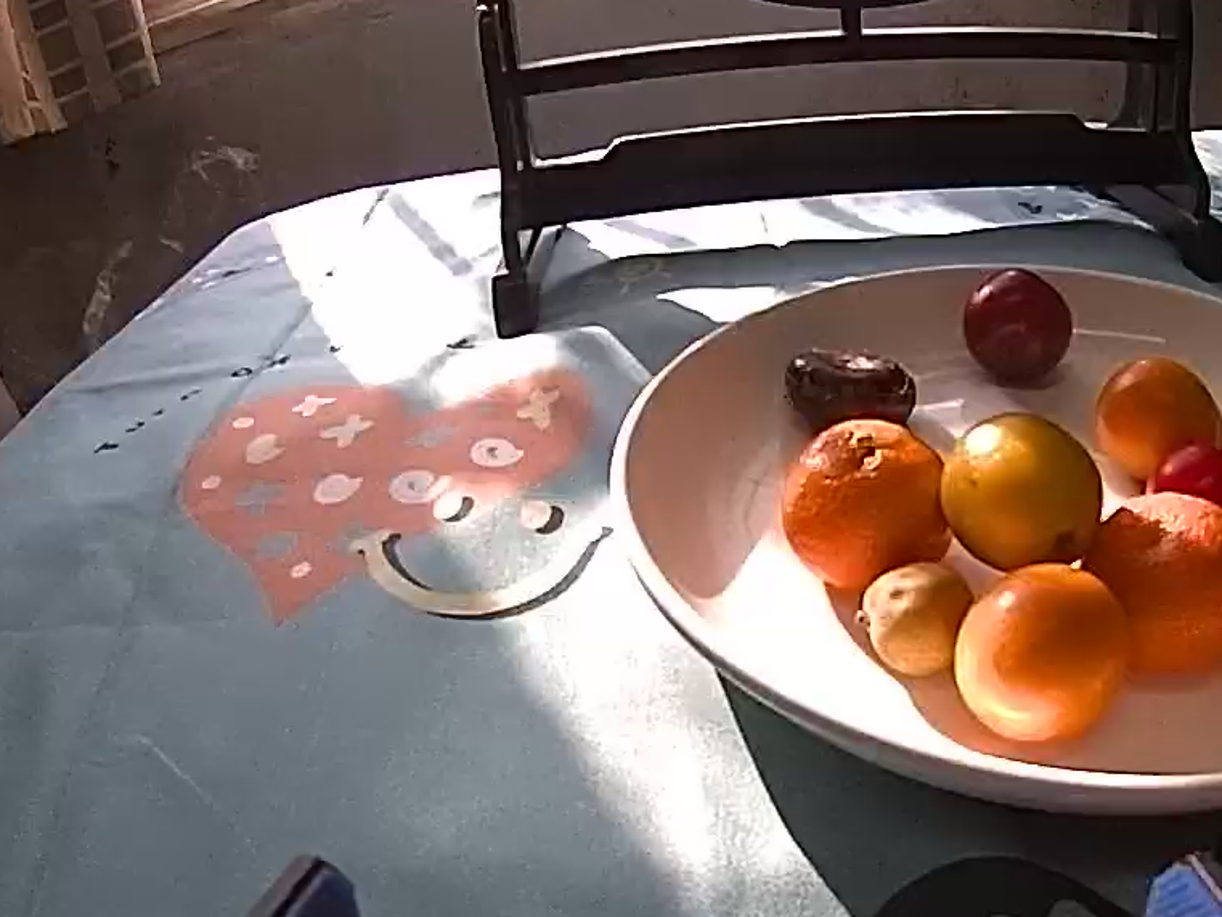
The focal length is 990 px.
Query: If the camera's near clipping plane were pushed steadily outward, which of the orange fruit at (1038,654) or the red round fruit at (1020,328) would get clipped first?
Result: the orange fruit
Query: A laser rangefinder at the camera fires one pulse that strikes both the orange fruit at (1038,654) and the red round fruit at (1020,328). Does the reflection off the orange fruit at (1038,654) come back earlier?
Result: yes
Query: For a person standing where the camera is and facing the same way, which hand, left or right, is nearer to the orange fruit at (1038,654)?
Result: right
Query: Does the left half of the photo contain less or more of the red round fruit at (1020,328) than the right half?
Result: less
